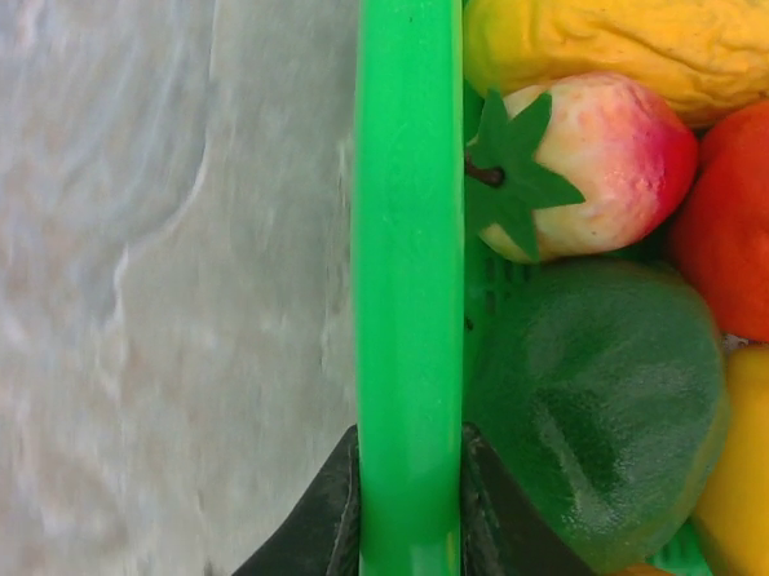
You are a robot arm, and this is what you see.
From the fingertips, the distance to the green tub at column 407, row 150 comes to 6 centimeters.
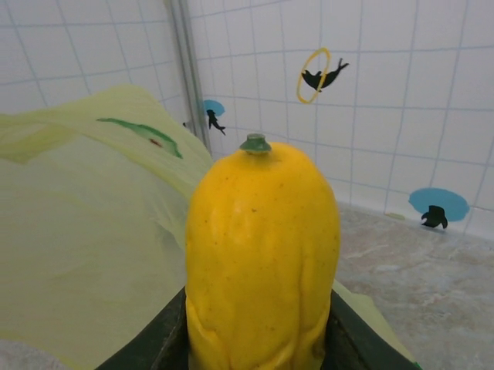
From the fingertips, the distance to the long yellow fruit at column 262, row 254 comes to 4 centimeters.
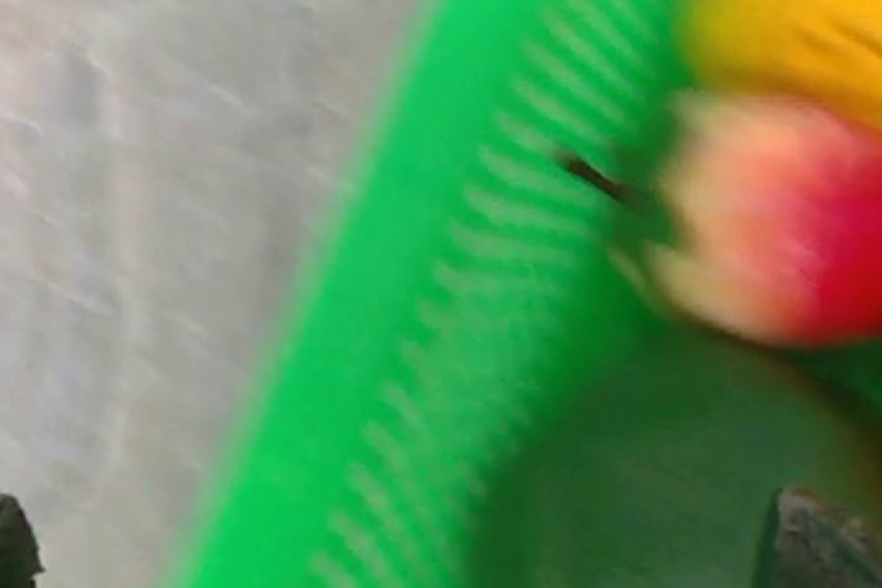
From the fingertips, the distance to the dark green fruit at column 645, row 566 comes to 9 centimeters.
